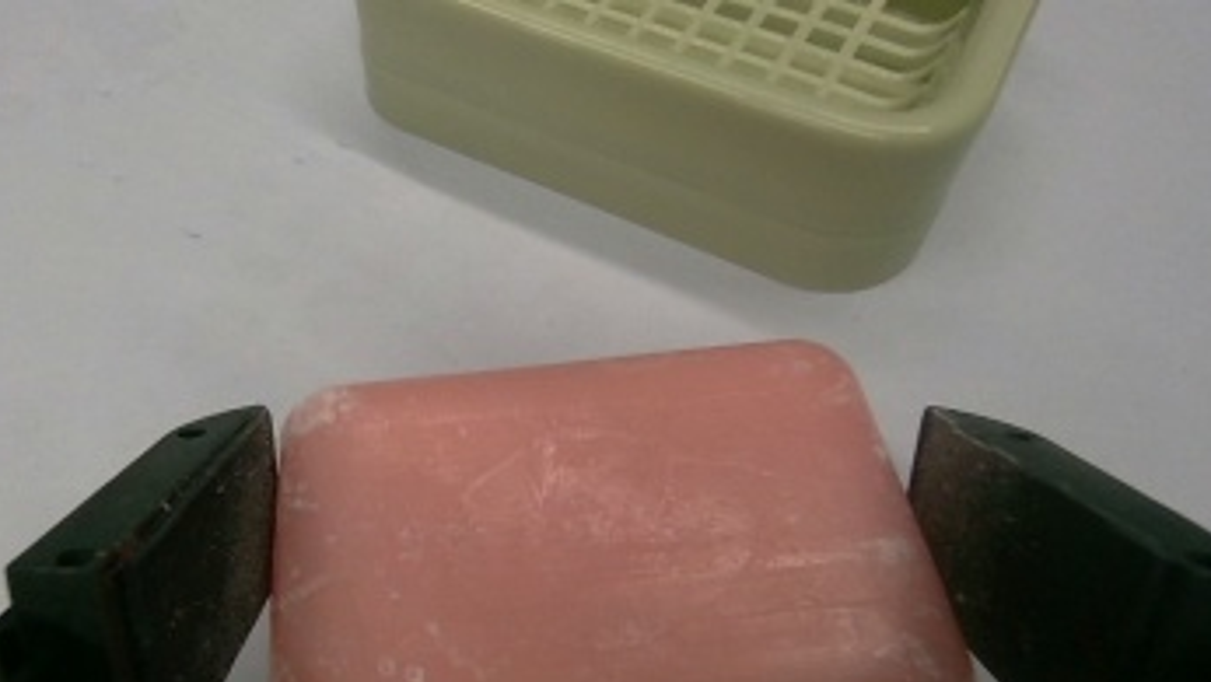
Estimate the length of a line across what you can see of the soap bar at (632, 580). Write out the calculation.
Real span ≈ 6.7 cm
Endpoints: (275, 618), (926, 550)
Span in the image = √((926 − 275)² + (618 − 550)²) = 655 px
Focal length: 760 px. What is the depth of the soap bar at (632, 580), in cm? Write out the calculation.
Distance from the camera = focal length × real span ÷ span in the image = 760 × 6.7 ÷ 655 = 7.8 cm
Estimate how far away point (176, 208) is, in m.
0.154
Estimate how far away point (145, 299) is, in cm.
14.2
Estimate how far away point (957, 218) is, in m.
0.148
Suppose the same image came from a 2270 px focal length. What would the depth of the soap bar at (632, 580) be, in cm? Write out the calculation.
Distance from the camera = focal length × real span ÷ span in the image = 2270 × 6.7 ÷ 655 = 23.2 cm
